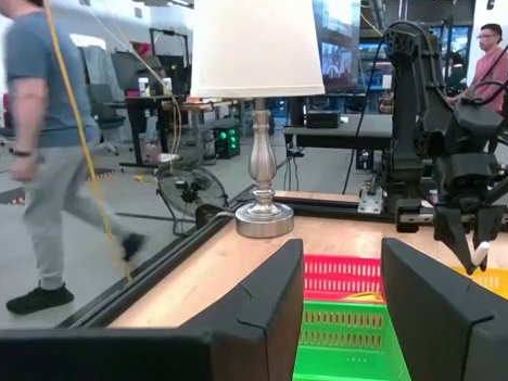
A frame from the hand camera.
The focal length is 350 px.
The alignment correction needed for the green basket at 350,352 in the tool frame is 0.04 m right and 0.26 m down.
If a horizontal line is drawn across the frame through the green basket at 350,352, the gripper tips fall above it.
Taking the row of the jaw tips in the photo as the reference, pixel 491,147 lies above it.
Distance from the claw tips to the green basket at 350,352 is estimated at 0.34 m.
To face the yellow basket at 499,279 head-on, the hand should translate 0.24 m right and 0.21 m down.
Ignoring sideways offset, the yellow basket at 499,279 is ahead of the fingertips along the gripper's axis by 0.30 m.
